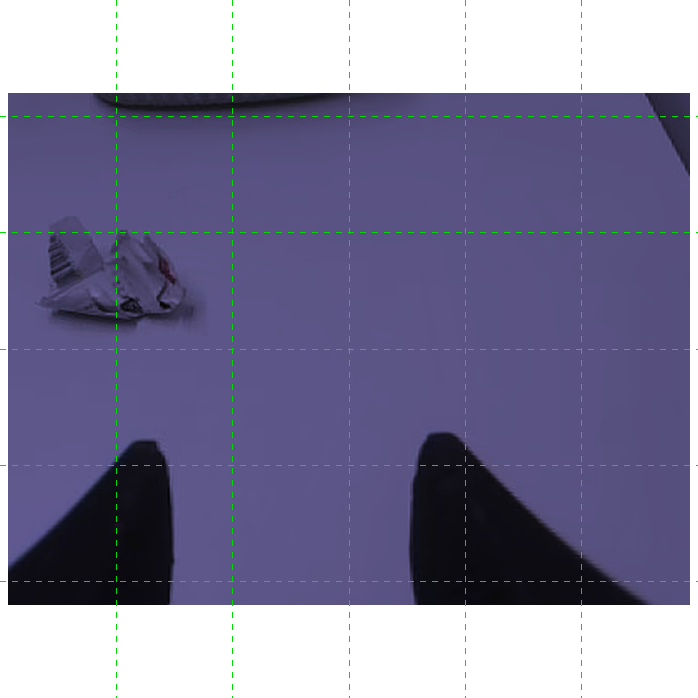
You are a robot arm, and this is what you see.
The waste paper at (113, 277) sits 0.40 m from the camera.
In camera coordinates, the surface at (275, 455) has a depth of 0.36 m.
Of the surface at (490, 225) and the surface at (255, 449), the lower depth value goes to the surface at (255, 449).
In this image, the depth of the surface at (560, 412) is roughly 0.38 m.
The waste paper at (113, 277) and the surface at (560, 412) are 0.22 m apart.
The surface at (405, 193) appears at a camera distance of 0.46 m.
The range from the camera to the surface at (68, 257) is 0.41 m.
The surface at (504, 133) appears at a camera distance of 0.50 m.
